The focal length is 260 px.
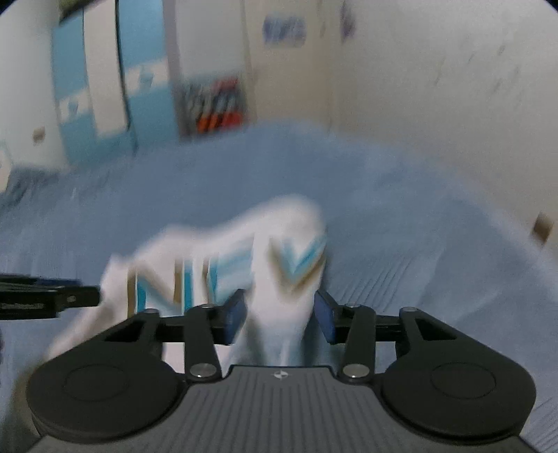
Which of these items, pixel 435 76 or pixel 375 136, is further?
pixel 375 136

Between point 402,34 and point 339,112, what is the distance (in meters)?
1.16

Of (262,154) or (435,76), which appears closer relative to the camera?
(262,154)

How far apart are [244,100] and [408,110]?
1549 millimetres

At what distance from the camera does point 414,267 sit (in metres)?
0.23

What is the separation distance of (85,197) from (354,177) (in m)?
0.80

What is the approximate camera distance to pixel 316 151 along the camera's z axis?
23.78 inches

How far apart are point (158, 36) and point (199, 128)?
971mm

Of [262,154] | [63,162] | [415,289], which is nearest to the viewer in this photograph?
[415,289]

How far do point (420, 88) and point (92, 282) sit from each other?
164.9 centimetres

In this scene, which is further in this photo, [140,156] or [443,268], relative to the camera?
[140,156]

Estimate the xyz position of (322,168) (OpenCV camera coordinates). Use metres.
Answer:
(0.081, -0.126, 0.489)

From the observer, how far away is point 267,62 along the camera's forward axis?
2.16 m

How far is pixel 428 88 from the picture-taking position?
3.642 ft

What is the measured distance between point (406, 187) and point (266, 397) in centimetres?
38.3

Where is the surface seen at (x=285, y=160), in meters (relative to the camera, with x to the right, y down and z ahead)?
(0.013, -0.167, 0.578)

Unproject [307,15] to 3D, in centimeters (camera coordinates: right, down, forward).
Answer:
(27.1, -220.0, 194.7)

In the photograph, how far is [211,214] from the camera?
1.327 feet

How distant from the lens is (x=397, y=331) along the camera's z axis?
0.270 ft

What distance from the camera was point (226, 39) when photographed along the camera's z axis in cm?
198.5

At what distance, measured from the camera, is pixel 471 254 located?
0.21 meters

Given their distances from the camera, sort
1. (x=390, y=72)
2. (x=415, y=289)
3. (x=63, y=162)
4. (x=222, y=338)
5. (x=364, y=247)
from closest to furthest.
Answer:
(x=222, y=338) → (x=415, y=289) → (x=364, y=247) → (x=390, y=72) → (x=63, y=162)

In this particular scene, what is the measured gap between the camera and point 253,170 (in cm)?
55.8
